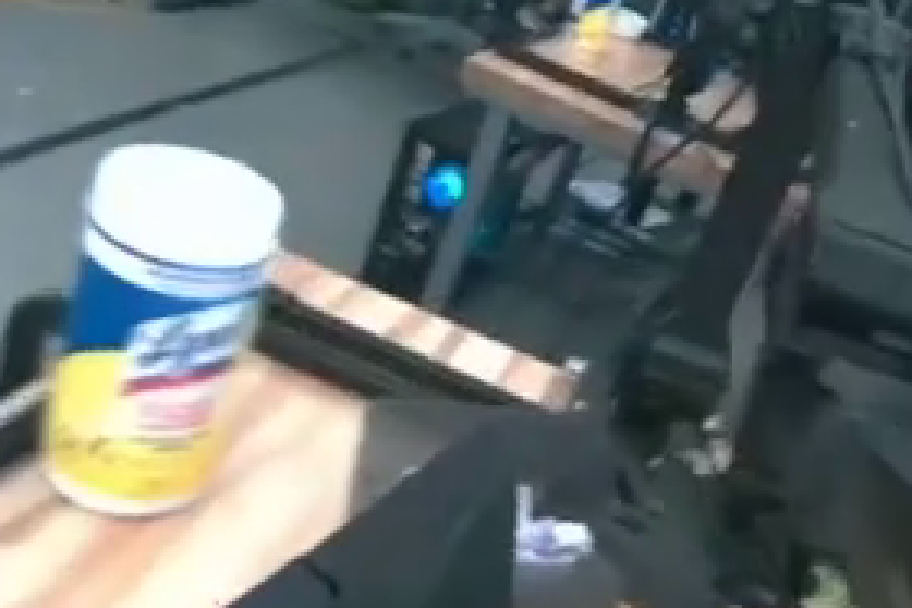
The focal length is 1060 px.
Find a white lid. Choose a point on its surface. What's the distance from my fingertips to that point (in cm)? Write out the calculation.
Where the fingertips would meet: at (690, 446), depth ~ 11.0 cm
White lid: at (187, 207), depth ~ 60.6 cm
Ahead = object depth - fingertip depth = 60.6 - 11.0 = 49.6 cm
Right of the fingertips ~ -24.2 cm
Down from the fingertips ~ -5.0 cm
Total distance = sqrt(ahead**2 + right**2 + down**2) = sqrt(49.6**2 + (-24.2)**2 + (-5.0)**2) = 55.4 cm
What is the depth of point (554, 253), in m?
3.246
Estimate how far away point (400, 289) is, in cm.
279.9
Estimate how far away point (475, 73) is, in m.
2.154
